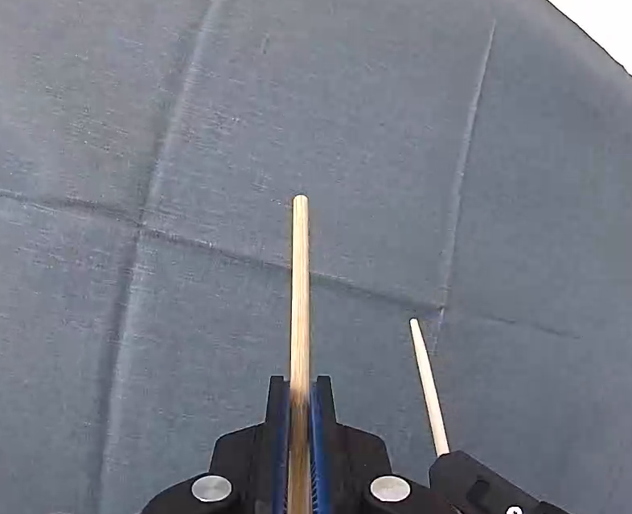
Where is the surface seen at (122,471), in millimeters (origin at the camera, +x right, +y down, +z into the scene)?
(-111, 124, 251)

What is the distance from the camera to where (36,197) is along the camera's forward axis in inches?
9.03

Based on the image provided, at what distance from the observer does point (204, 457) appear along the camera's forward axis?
271mm

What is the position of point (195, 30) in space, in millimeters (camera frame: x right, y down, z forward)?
(-69, -133, 263)

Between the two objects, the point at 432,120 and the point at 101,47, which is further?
the point at 432,120

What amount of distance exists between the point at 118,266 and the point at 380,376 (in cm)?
17.8

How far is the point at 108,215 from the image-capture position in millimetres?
246

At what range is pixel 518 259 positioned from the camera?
0.370 metres

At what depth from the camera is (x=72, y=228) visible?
0.780 ft

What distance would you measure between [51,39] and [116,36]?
0.039m

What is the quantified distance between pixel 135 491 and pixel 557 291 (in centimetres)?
36.1

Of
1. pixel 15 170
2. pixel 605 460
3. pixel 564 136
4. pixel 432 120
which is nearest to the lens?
pixel 15 170

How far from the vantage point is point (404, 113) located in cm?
32.2

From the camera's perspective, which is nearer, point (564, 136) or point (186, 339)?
point (186, 339)

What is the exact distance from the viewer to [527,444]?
38.6 cm

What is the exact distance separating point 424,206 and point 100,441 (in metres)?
0.253

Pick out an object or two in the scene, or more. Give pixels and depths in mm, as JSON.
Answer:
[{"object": "wooden chopstick", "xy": [299, 309], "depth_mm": 144}, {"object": "grey backdrop cloth", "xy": [137, 108], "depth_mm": 251}]

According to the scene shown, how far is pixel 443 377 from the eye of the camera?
0.339 metres
